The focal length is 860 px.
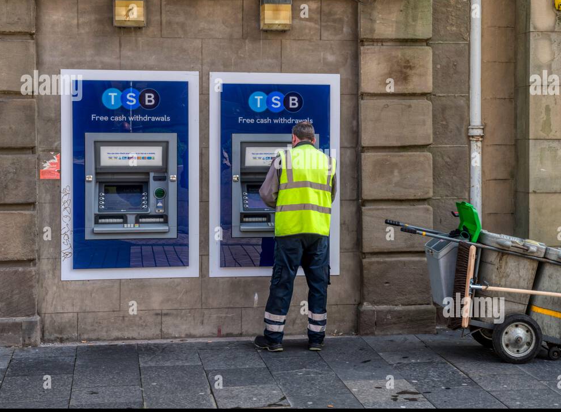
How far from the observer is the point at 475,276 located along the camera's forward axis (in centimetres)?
714

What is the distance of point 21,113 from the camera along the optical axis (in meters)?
7.60

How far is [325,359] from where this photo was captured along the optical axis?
7.28 meters

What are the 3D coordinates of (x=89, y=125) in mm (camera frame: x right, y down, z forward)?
(-1709, -726, 7764)

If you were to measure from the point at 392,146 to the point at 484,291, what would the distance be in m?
1.78

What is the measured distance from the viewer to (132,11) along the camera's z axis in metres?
7.71

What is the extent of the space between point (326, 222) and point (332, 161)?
1.75 feet

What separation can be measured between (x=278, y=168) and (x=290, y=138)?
0.78 m

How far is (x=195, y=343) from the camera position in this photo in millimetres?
7872

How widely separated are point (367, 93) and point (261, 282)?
204 cm

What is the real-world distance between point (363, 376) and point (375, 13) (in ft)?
11.3

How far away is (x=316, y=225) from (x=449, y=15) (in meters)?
2.64

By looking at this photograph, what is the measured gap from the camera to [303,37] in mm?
8119

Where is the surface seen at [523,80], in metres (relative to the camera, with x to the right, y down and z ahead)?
(2.37, -1.22, 8.32)

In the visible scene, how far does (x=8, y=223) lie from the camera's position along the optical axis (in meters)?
7.63

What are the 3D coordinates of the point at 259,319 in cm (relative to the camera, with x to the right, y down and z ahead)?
(-20, 107, 815)

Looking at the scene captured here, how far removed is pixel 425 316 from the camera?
8.24 m

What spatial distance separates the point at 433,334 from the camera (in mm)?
8234
